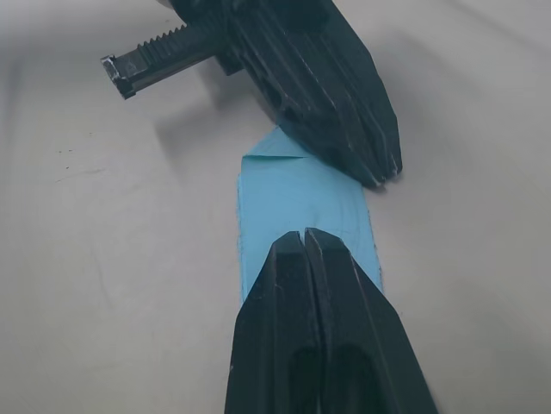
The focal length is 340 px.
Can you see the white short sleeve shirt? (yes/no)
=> no
